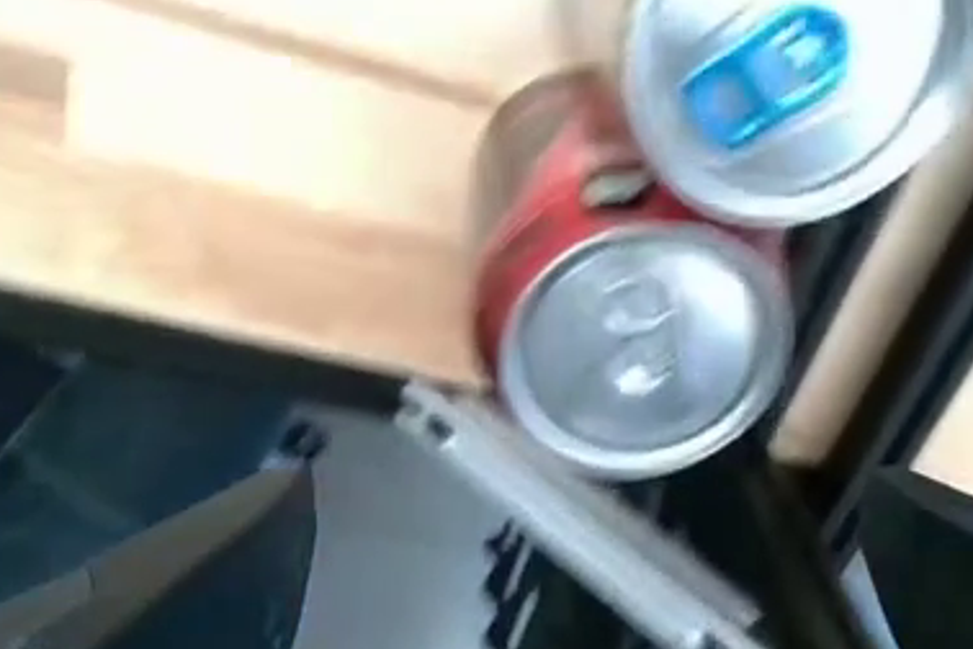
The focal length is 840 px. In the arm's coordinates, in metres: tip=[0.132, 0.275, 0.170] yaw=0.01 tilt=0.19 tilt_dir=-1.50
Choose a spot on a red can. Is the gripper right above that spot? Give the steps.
Red can: at (631, 292)
Where the gripper would land: (562, 305)
Gap right in the image ≈ 0.013 m
Gap up in the image ≈ 0.003 m
Image right, in the arm's axes = (cos(yaw), sin(yaw)) = (cos(0.01), sin(0.01)) = (1.000, 0.010)
Image up, in the arm's axes = (-sin(yaw), cos(yaw)) = (-0.010, 1.000)
Move = gap right × image right + gap up × image up = 0.013 × (1.000, 0.010) + 0.003 × (-0.010, 1.000) = (0.013, 0.003) m
New position = tip + move = (0.132, 0.275) + (0.013, 0.003) = (0.145, 0.278) m
Length of the move = √(0.013² + 0.003²) = 0.013 m
Lined up (within 0.02 m)? 0.013 < 0.02, so yes
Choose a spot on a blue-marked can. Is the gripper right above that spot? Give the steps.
Blue-marked can: at (773, 11)
Where the gripper would land: (562, 305)
Gap right in the image ≈ 0.028 m
Gap up in the image ≈ 0.054 m
Image right, in the arm's axes = (cos(yaw), sin(yaw)) = (cos(0.01), sin(0.01)) = (1.000, 0.010)
Image up, in the arm's axes = (-sin(yaw), cos(yaw)) = (-0.010, 1.000)
Move = gap right × image right + gap up × image up = 0.028 × (1.000, 0.010) + 0.054 × (-0.010, 1.000) = (0.027, 0.054) m
New position = tip + move = (0.132, 0.275) + (0.027, 0.054) = (0.159, 0.329) m
Length of the move = √(0.027² + 0.054²) = 0.060 m
Lined up (within 0.02 m)? 0.060 ≥ 0.02, so no
